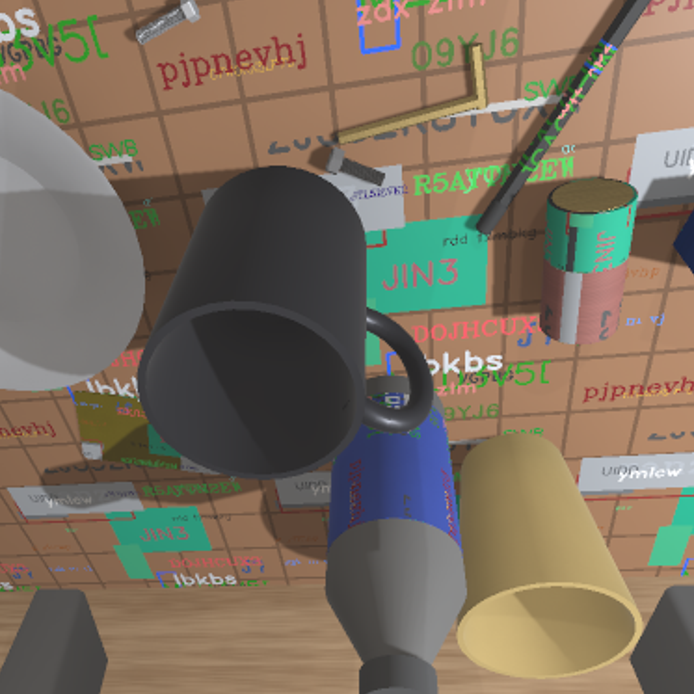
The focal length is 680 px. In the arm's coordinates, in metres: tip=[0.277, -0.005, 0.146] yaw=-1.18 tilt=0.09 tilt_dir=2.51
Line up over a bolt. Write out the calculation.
Bolt: pixel (352, 168)
Going straight down, the gripper lands at: (369, 145)
Gap right in the image: about -0.007 m
Gap up in the image: about -0.007 m
Image right, in the arm's axes = (cos(yaw), sin(yaw)) = (cos(-1.18), sin(-1.18)) = (0.381, -0.925)
Image up, in the arm's axes = (-sin(yaw), cos(yaw)) = (0.925, 0.381)
Move = gap right * image right + gap up * image up = -0.007 * (0.381, -0.925) + (-0.007) * (0.925, 0.381) = (-0.009, 0.004) m
New position = tip + move = (0.277, -0.005) + (-0.009, 0.004) = (0.268, -0.001) m
Distance to move = sqrt((-0.009)^2 + 0.004^2) = 0.010 m
Lined up before the move (within 0.02 m)? 0.010 < 0.02, so yes
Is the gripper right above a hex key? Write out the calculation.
Hex key: pixel (432, 112)
Going straight down, the gripper lands at: (369, 145)
Gap right in the image: about 0.023 m
Gap up in the image: about 0.014 m
Image right, in the arm's axes = (cos(yaw), sin(yaw)) = (cos(-1.18), sin(-1.18)) = (0.381, -0.925)
Image up, in the arm's axes = (-sin(yaw), cos(yaw)) = (0.925, 0.381)
Move = gap right * image right + gap up * image up = 0.023 * (0.381, -0.925) + 0.014 * (0.925, 0.381) = (0.022, -0.016) m
New position = tip + move = (0.277, -0.005) + (0.022, -0.016) = (0.299, -0.021) m
Distance to move = sqrt(0.022^2 + (-0.016)^2) = 0.027 m
Lined up (within 0.02 m)? 0.027 >= 0.02, so no
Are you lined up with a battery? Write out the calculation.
Battery: pixel (587, 259)
Going straight down, the gripper lands at: (369, 145)
Gap right in the image: about 0.087 m
Gap up in the image: about -0.033 m
Image right, in the arm's axes = (cos(yaw), sin(yaw)) = (cos(-1.18), sin(-1.18)) = (0.381, -0.925)
Image up, in the arm's axes = (-sin(yaw), cos(yaw)) = (0.925, 0.381)
Move = gap right * image right + gap up * image up = 0.087 * (0.381, -0.925) + (-0.033) * (0.925, 0.381) = (0.003, -0.093) m
New position = tip + move = (0.277, -0.005) + (0.003, -0.093) = (0.280, -0.098) m
Distance to move = sqrt(0.003^2 + (-0.093)^2) = 0.093 m
Lined up (within 0.02 m)? 0.093 >= 0.02, so no
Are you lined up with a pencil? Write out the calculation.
Pencil: pixel (588, 73)
Going straight down, the gripper lands at: (369, 145)
Gap right in the image: about 0.079 m
Gap up in the image: about 0.028 m
Image right, in the arm's axes = (cos(yaw), sin(yaw)) = (cos(-1.18), sin(-1.18)) = (0.381, -0.925)
Image up, in the arm's axes = (-sin(yaw), cos(yaw)) = (0.925, 0.381)
Move = gap right * image right + gap up * image up = 0.079 * (0.381, -0.925) + 0.028 * (0.925, 0.381) = (0.056, -0.062) m
New position = tip + move = (0.277, -0.005) + (0.056, -0.062) = (0.333, -0.067) m
Distance to move = sqrt(0.056^2 + (-0.062)^2) = 0.084 m
Lined up (within 0.02 m)? 0.084 >= 0.02, so no
